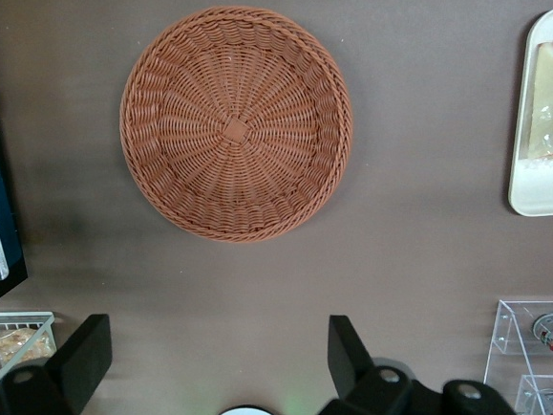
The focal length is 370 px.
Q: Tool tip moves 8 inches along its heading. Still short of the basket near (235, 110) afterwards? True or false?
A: true
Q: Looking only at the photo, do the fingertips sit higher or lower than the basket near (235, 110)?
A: lower
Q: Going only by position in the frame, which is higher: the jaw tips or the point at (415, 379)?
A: the jaw tips
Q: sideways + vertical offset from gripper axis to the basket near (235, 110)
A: left: 0.2 inches, up: 4.6 inches
